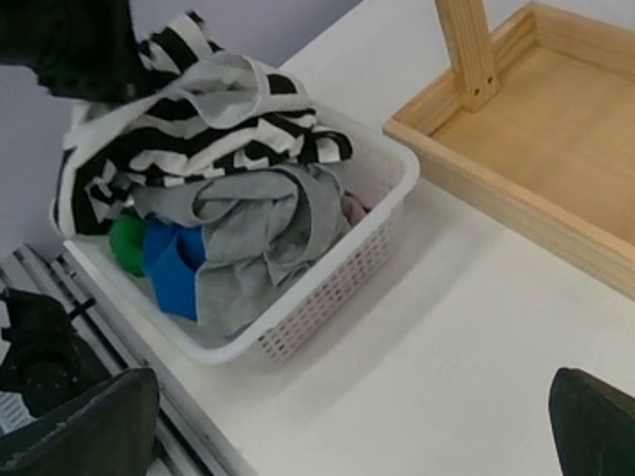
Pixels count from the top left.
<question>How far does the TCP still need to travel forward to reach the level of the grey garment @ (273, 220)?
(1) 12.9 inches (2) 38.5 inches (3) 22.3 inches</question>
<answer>(1) 12.9 inches</answer>
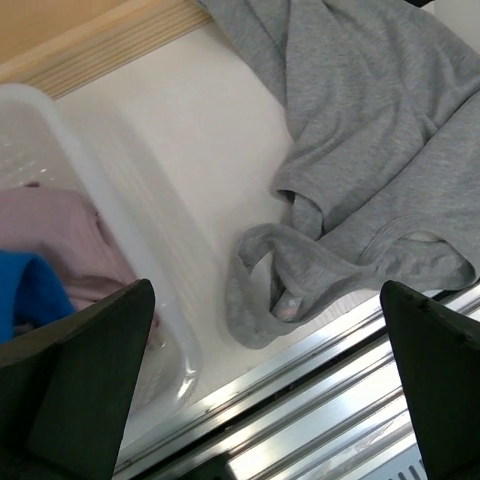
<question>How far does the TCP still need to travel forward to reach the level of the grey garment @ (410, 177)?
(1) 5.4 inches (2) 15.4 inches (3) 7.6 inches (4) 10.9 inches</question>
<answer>(3) 7.6 inches</answer>
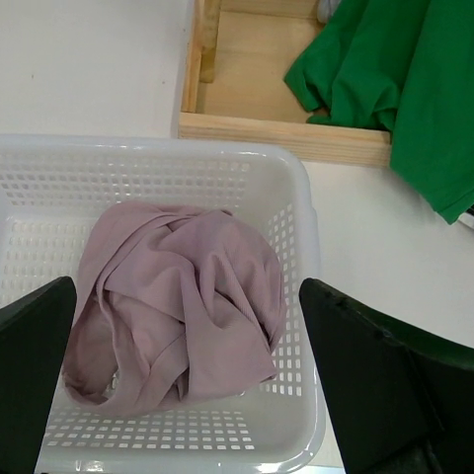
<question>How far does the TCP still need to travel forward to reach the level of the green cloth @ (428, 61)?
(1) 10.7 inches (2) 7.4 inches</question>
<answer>(1) 10.7 inches</answer>
